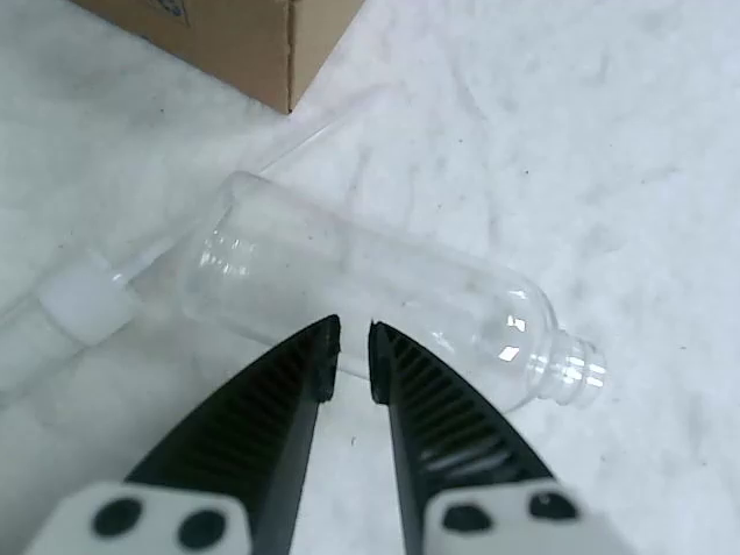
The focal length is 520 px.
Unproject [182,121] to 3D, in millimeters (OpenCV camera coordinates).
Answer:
(-62, -51, 175)

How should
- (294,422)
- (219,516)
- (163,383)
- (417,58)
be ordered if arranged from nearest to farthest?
(219,516) → (294,422) → (163,383) → (417,58)

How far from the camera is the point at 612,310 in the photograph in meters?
0.185

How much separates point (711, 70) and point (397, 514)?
22.4cm

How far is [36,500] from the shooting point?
142 mm

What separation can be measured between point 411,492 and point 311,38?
0.135m

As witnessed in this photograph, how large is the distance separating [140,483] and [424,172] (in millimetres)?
137

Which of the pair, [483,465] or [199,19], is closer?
[483,465]

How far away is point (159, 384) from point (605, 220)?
0.163 metres

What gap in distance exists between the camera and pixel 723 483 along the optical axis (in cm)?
17.5

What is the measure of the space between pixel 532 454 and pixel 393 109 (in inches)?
5.45

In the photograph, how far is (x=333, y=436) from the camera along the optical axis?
0.519 ft

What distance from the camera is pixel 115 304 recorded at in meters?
0.156

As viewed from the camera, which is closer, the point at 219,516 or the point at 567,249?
the point at 219,516

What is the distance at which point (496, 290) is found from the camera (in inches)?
7.06

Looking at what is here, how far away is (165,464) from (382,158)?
0.128m

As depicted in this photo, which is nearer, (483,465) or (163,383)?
(483,465)

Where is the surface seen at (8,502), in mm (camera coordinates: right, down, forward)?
(-96, 60, 141)

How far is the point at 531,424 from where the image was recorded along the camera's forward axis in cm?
17.0

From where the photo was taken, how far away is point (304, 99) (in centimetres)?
18.8

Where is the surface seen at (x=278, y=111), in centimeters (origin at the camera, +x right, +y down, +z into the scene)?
(-3.2, -5.8, 18.4)

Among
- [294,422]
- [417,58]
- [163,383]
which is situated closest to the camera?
[294,422]

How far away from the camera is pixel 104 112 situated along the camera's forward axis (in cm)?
17.0
